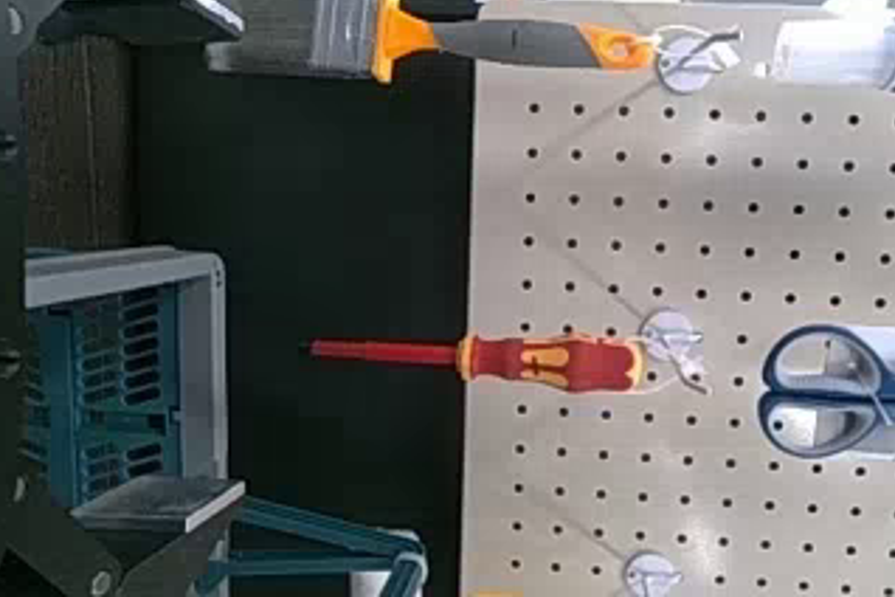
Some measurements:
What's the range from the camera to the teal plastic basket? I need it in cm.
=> 31.8 cm
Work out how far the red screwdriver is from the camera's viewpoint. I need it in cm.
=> 33.2 cm
